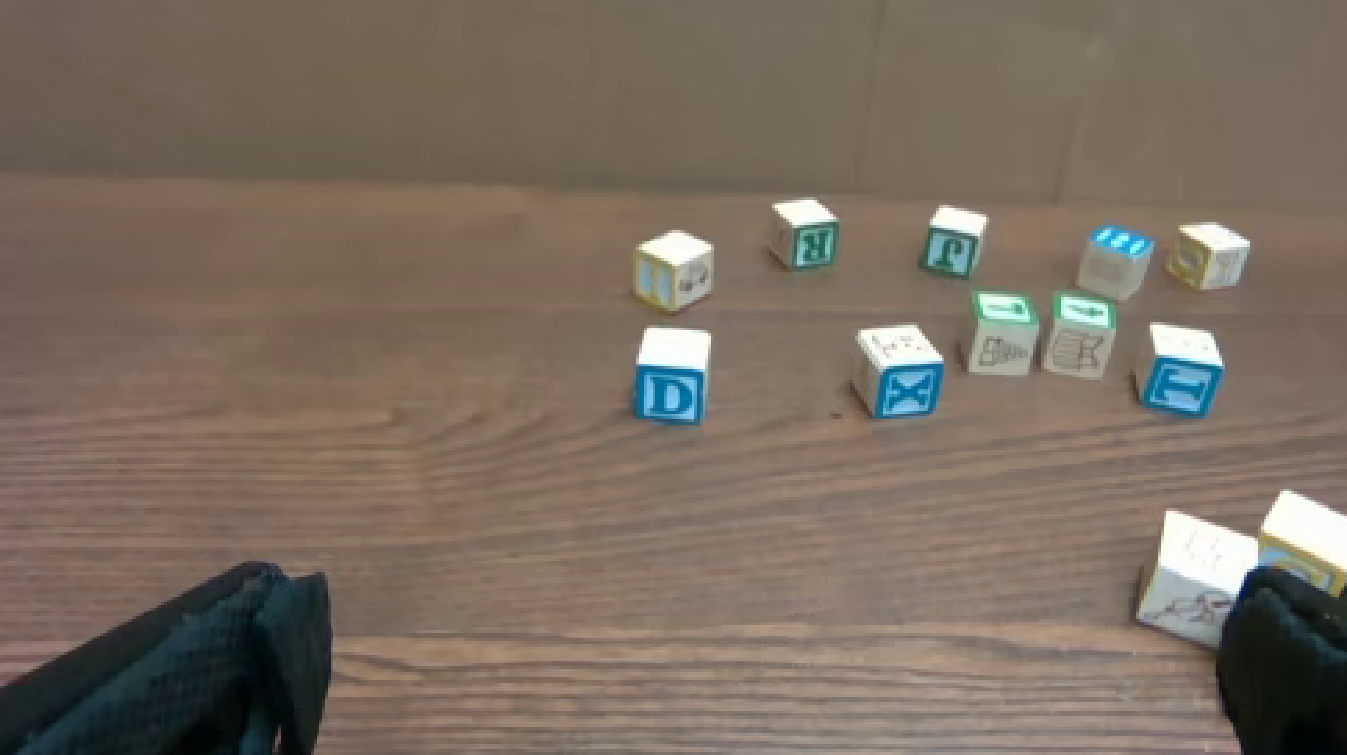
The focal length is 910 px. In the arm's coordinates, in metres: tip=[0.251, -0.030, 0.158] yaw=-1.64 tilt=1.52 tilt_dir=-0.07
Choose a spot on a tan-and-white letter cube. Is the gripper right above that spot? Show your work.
Tan-and-white letter cube: pixel (1309, 537)
Where the gripper would land: below the image
Error right in the image ≈ 0.211 m
Error up in the image ≈ 0.168 m
Image right, in the arm's axes = (cos(yaw), sin(yaw)) = (cos(-1.64), sin(-1.64)) = (-0.069, -0.998)
Image up, in the arm's axes = (-sin(yaw), cos(yaw)) = (0.998, -0.069)
Move = error right × image right + error up × image up = 0.211 × (-0.069, -0.998) + 0.168 × (0.998, -0.069) = (0.153, -0.222) m
New position = tip + move = (0.251, -0.030) + (0.153, -0.222) = (0.404, -0.252) m
Distance to move = √(0.153² + (-0.222)²) = 0.270 m
Lined up (within 0.02 m)? 0.270 ≥ 0.02, so no
